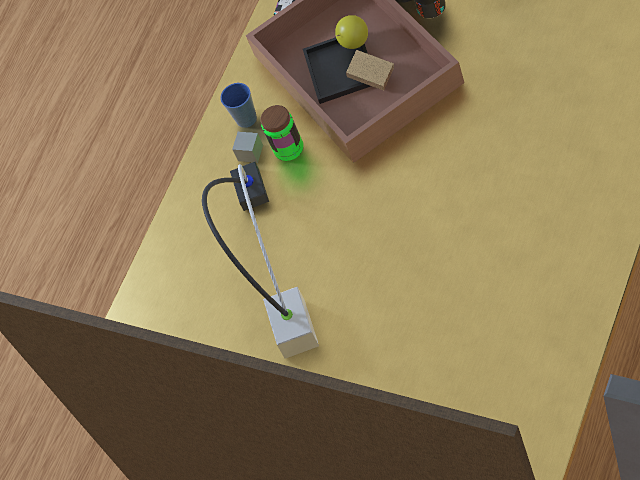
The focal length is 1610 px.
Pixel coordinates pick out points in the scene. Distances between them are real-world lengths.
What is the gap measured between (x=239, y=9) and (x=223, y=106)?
102.2 centimetres

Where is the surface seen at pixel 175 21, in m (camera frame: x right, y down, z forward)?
(-0.412, -0.623, 4.595)

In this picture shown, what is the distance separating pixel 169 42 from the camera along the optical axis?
456.0 cm

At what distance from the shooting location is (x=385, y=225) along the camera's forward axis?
3.339 m

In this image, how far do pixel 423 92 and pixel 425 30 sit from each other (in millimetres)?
155

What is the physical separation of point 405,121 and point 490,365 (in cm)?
61.3

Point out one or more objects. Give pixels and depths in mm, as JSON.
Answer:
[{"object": "cup", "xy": [239, 104], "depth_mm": 3559}, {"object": "jar", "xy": [281, 133], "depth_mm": 3393}]

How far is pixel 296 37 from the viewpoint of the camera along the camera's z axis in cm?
365.0

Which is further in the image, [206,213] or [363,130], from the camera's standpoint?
[363,130]

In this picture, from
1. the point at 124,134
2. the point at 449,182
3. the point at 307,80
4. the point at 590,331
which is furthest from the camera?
the point at 124,134

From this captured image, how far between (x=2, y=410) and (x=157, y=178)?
0.744m

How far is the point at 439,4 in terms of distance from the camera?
3559 mm

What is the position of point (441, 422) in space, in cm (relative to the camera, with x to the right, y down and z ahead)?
(19.6, 29.4, 259.5)

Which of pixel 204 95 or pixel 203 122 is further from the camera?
pixel 204 95

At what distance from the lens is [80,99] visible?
4529 millimetres

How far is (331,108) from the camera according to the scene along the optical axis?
3.523 meters

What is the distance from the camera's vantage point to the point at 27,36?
4.702 m

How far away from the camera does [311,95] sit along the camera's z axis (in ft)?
11.663
